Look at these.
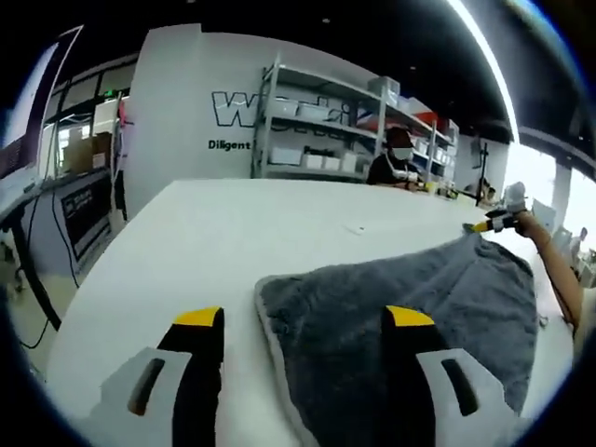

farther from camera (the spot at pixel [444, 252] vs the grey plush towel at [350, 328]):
spot at pixel [444, 252]
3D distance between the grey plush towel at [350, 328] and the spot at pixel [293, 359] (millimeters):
58
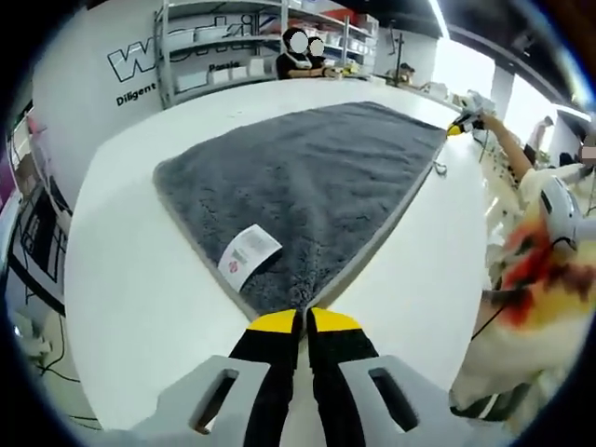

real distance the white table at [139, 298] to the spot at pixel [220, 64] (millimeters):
2944
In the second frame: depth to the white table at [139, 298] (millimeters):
120
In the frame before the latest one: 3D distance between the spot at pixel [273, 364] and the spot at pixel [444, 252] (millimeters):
351
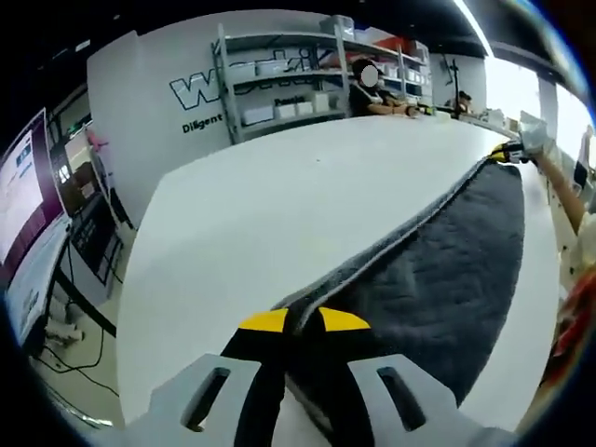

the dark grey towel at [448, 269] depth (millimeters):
164
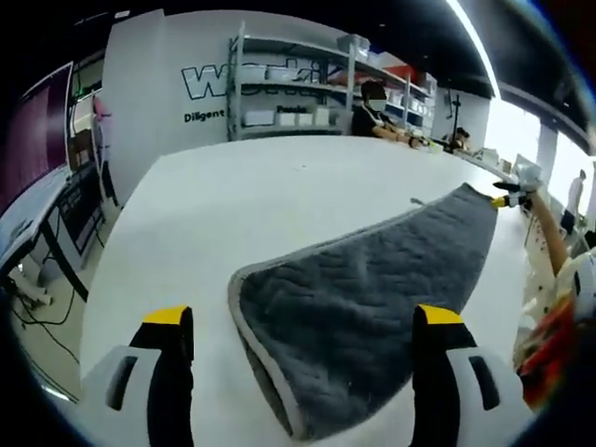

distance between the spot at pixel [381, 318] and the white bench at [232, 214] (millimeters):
260
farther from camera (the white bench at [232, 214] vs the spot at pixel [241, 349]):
white bench at [232, 214]
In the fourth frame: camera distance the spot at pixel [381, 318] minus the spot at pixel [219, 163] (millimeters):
-403
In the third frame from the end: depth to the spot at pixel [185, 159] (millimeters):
254
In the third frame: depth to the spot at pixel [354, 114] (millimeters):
1405
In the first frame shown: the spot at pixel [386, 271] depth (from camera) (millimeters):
242
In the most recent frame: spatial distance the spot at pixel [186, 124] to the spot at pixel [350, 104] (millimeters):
2116
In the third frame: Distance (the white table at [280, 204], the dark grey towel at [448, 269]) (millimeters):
270
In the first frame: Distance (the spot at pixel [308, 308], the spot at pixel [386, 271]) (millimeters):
129
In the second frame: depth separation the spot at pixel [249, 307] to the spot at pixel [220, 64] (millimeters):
1700
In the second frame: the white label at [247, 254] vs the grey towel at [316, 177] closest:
white label
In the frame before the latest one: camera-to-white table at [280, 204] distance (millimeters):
334
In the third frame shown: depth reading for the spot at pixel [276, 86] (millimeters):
2206
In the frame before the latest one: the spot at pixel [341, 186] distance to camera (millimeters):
356
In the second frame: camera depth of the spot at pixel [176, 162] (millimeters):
251
